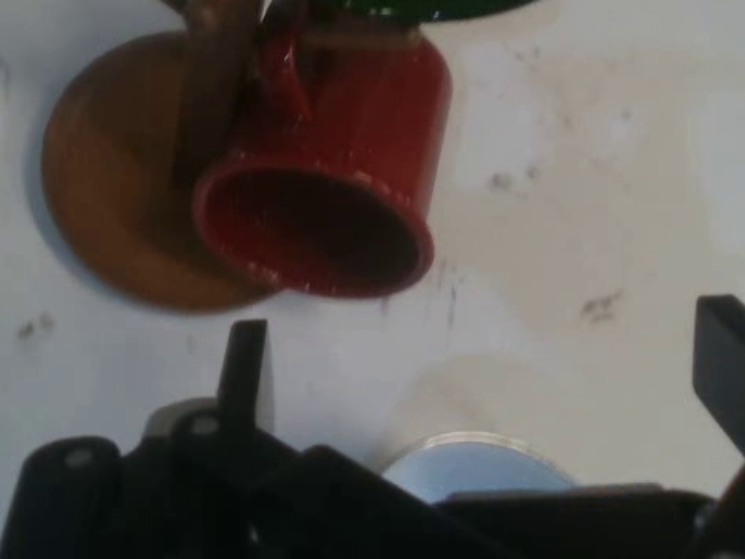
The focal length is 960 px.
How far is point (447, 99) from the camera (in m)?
0.41
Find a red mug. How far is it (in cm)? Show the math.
Position in the image: (315, 200)
Edge pixels: (229, 150), (436, 174)
Size in pixels = √((436 - 229)² + (174 - 150)²) = 208 px
Actual size ≈ 8.4 cm
Depth = focal length · actual size / size in pixels = 960 · 8.4 / 208 = 38.8 cm
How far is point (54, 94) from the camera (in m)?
0.48
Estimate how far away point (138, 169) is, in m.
0.45
